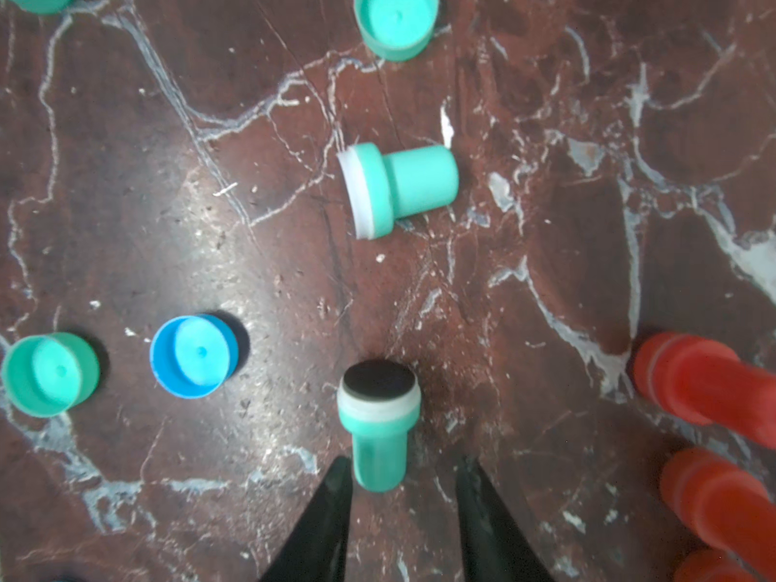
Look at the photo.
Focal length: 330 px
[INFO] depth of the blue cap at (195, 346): 0.12 m
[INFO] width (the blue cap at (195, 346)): 0.03 m
